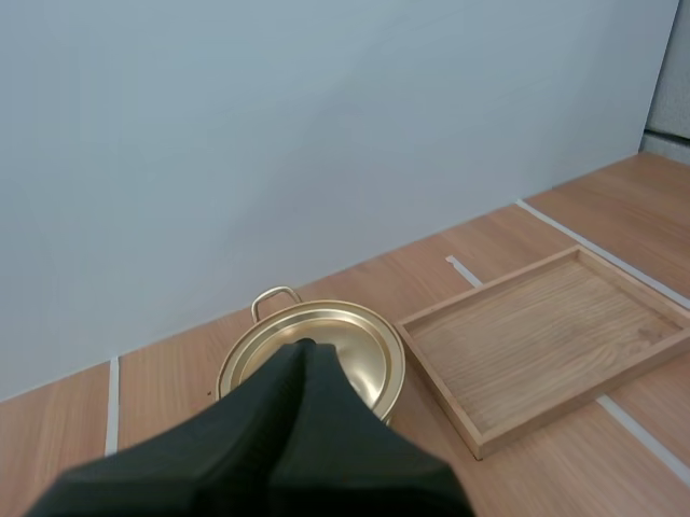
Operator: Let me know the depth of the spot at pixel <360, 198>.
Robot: Approx. 0.535 metres.
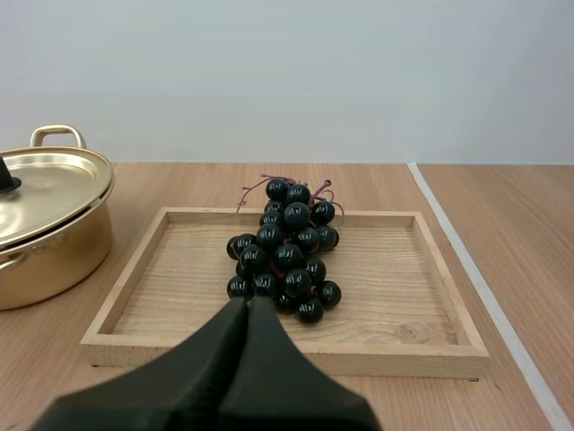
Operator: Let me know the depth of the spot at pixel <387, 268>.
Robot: Approx. 0.298 metres.
